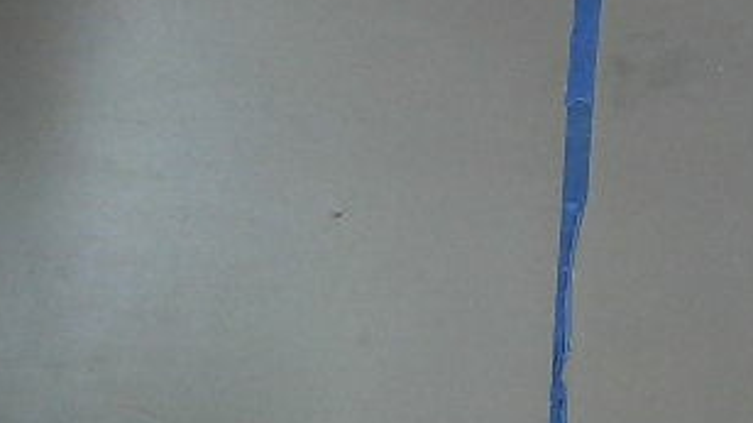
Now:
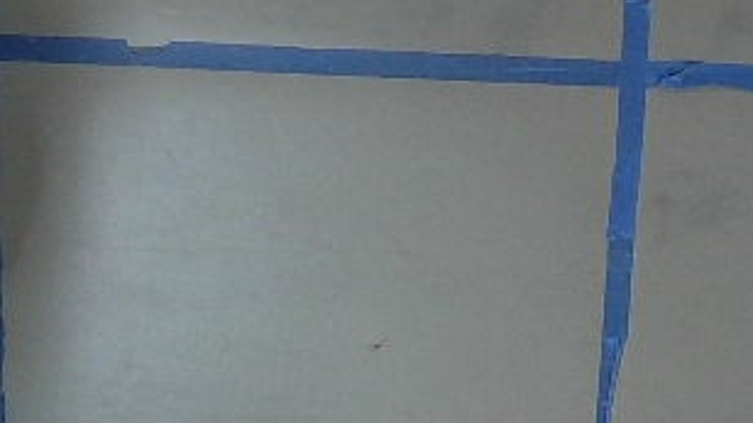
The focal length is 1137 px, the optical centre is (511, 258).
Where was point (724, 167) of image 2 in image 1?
[683, 28]
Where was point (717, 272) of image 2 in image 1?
[676, 135]
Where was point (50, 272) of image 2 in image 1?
[3, 143]
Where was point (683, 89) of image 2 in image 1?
out of view
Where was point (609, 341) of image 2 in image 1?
[569, 206]
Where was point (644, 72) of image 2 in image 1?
out of view
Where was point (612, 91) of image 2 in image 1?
out of view
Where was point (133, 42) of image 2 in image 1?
out of view
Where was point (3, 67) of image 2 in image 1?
out of view
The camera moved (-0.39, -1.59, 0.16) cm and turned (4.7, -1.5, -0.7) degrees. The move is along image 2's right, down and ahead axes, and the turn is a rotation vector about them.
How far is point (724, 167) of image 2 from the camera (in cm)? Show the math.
Match in image 1: (683, 28)
Lens distortion: small
With the camera's turn undone = (683, 28) rotated by (-4.7, 1.5, 0.7) degrees = (713, 125)
Parallax in y = 125 - 167 = -42 px
Pixels from centre = 125 - 258 = -133 px
Depth = (focal length * move down - pixels from centre * move ahead) / parallax = (1137 * (-1.59) - (-133) * 0.16) / (-42) = (-1807.83 - (-21.28)) / (-42) = -1786.55 / (-42) = 42.5 cm
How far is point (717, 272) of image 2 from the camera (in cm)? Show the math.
Match in image 1: (676, 135)
Lens distortion: small
With the camera's turn undone = (676, 135) rotated by (-4.7, 1.5, 0.7) degrees = (706, 231)
Parallax in y = 231 - 272 = -41 px
Pixels from centre = 231 - 258 = -27 px
Depth = (focal length * move down - pixels from centre * move ahead) / parallax = (1137 * (-1.59) - (-27) * 0.16) / (-41) = (-1807.83 - (-4.32)) / (-41) = -1803.51 / (-41) = 44.0 cm
